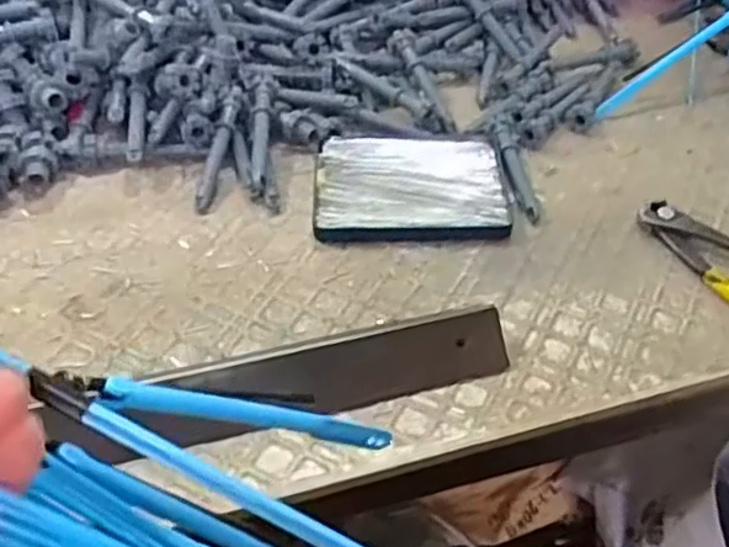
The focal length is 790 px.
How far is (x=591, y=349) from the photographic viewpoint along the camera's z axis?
1.439 feet

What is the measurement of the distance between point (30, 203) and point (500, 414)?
1.104 feet

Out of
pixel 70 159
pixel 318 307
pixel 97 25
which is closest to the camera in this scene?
pixel 318 307

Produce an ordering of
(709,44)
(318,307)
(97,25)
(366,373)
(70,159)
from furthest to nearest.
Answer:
1. (709,44)
2. (97,25)
3. (70,159)
4. (318,307)
5. (366,373)

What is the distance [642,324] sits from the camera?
0.45 metres

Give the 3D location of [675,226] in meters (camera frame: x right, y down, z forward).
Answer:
(0.201, -0.031, 0.495)

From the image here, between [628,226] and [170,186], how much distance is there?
1.011ft

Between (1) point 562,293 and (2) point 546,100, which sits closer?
(1) point 562,293

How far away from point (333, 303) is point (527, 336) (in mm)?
114

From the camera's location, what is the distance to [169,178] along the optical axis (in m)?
0.55

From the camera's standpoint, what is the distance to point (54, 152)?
0.54m

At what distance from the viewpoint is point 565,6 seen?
28.22 inches

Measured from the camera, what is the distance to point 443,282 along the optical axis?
47.3 centimetres

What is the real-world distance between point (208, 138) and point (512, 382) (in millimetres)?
268

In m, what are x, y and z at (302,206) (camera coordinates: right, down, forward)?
(-0.040, -0.045, 0.522)

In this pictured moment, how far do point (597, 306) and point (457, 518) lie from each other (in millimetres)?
759

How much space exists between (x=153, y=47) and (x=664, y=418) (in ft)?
2.30

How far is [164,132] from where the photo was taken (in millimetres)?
554

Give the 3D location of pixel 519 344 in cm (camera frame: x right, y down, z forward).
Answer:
(8.8, 4.0, 44.1)

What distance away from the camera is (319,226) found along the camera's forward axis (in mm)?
506

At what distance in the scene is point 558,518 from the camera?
112.0cm

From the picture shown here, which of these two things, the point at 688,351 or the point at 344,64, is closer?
the point at 688,351

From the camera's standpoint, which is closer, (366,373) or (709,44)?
(366,373)
